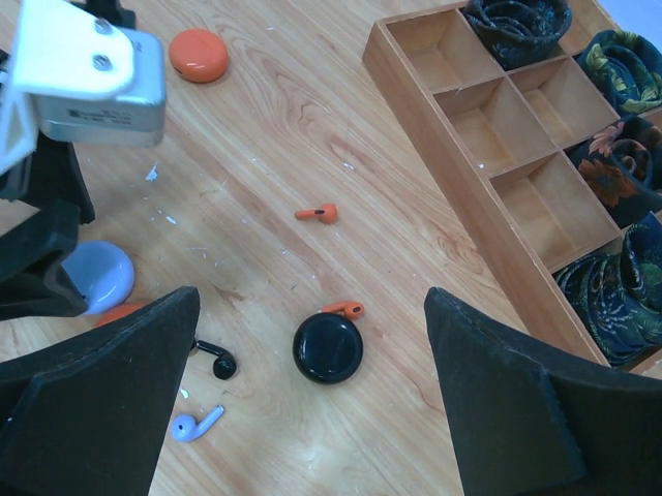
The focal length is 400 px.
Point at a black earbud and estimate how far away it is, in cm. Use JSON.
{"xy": [223, 369], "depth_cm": 26.5}
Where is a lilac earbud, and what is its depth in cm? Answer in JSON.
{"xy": [184, 431], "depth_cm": 24.4}
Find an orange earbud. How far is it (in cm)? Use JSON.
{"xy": [327, 212], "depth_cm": 31.7}
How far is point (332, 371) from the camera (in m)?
0.267
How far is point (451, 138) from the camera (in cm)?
32.2
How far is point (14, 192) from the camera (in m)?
0.153
